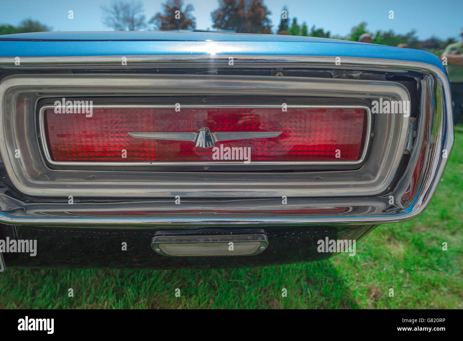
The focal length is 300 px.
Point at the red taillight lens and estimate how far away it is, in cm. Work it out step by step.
Pixel: (282, 146)
Endpoints: (46, 135), (365, 133)
Apparent size = √((365 - 46)² + (135 - 133)²) = 319 px
Real size ≈ 50.1 cm
Distance from the camera = focal length · real size / apparent size = 300 · 50.1 / 319 = 47.1 cm
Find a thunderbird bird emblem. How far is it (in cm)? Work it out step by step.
Pixel: (203, 137)
Endpoints: (131, 135), (281, 132)
Apparent size = √((281 - 131)² + (135 - 132)²) = 150 px
Real size ≈ 23.4 cm
Distance from the camera = focal length · real size / apparent size = 300 · 23.4 / 150 = 46.8 cm
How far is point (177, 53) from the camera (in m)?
0.392
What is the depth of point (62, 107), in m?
0.443
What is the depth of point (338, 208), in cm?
44.8
